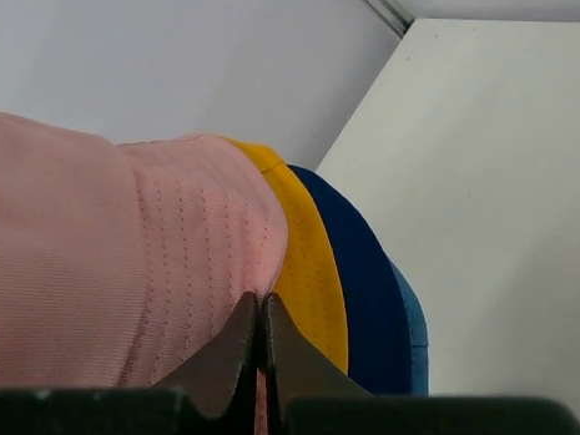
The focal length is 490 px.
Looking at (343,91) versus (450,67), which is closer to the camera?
(450,67)

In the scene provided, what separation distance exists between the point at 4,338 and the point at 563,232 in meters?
0.485

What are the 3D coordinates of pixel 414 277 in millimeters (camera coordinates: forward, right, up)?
(578, 146, -71)

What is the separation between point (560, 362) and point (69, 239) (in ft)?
1.407

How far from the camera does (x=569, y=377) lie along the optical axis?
16.07 inches

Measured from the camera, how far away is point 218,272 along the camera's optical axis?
0.472 feet

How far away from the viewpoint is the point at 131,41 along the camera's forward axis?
2.288 ft

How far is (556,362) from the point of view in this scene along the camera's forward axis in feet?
1.382

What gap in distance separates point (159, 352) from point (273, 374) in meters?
0.056

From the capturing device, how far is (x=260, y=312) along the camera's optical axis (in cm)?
12.7

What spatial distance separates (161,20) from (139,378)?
2.231 ft

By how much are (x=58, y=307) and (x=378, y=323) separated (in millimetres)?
105

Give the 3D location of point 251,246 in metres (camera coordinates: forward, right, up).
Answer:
(0.150, -0.012, -0.009)

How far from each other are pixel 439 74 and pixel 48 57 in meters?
0.545

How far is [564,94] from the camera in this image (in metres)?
0.539

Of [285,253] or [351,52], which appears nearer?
[285,253]

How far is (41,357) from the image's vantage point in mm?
113

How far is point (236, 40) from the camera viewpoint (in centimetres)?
75.9

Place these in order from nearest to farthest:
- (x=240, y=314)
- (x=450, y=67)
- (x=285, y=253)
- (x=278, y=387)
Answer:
(x=278, y=387) < (x=240, y=314) < (x=285, y=253) < (x=450, y=67)

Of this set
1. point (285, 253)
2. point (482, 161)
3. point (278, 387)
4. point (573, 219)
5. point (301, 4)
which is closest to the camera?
point (278, 387)

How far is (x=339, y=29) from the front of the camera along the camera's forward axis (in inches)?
32.36

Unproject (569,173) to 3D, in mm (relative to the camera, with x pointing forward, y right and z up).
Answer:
(493, 276, 43)

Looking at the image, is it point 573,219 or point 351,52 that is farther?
point 351,52
